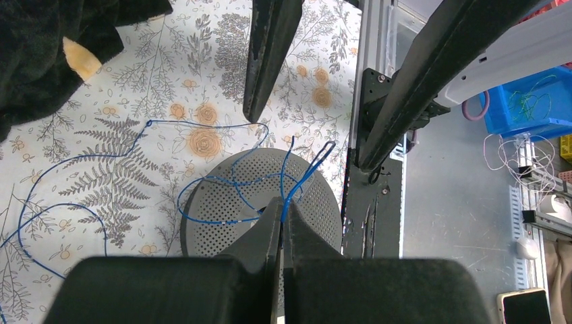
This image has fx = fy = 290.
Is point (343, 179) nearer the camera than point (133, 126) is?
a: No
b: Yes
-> a
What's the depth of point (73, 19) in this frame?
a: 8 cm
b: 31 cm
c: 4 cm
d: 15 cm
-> b
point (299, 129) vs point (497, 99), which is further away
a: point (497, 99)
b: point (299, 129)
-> a
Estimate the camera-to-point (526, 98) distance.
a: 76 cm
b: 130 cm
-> a
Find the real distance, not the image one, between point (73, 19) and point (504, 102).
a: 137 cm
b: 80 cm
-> b
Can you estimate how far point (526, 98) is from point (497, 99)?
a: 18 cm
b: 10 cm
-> a
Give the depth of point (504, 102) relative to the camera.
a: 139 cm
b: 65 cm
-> b
